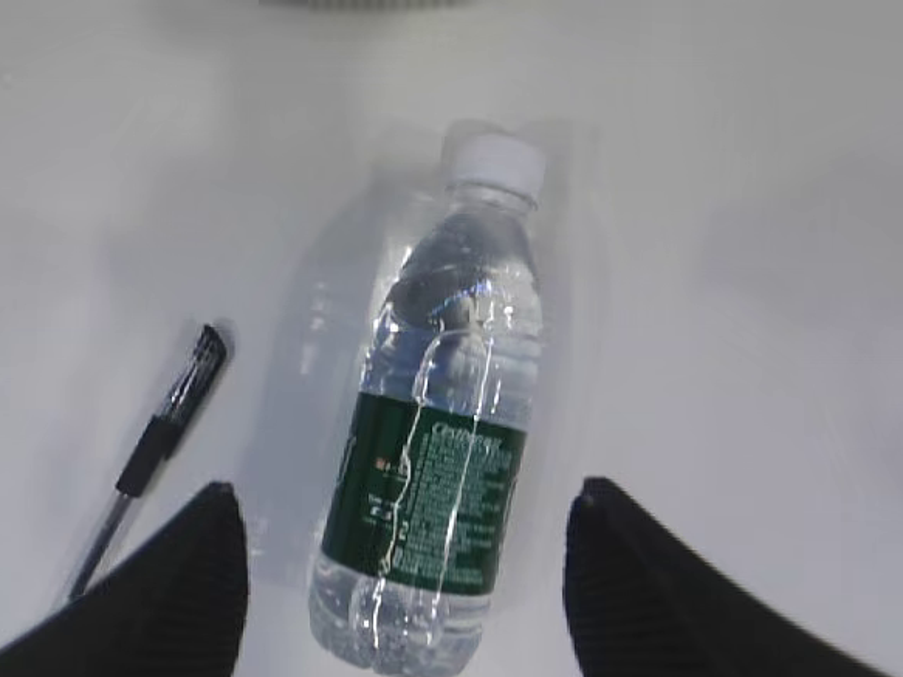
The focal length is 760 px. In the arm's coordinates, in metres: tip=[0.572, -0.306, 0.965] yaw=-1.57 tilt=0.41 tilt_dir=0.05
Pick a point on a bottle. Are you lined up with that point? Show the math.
Bottle: pixel (446, 450)
Spot straight below the gripper: (403, 416)
Offset right in the image ~ 0.014 m
Offset up in the image ~ -0.010 m
Image right, in the arm's axes = (cos(yaw), sin(yaw)) = (cos(-1.57), sin(-1.57)) = (0.001, -1.000)
Image up, in the arm's axes = (-sin(yaw), cos(yaw)) = (1.000, 0.001)
Move = offset right * image right + offset up * image up = 0.014 * (0.001, -1.000) + (-0.010) * (1.000, 0.001) = (-0.010, -0.014) m
Target = tip + move = (0.572, -0.306) + (-0.010, -0.014) = (0.562, -0.320) m
Distance to move = sqrt((-0.010)**2 + (-0.014)**2) = 0.017 m
Lined up (within 0.02 m)? 0.017 < 0.02, so yes
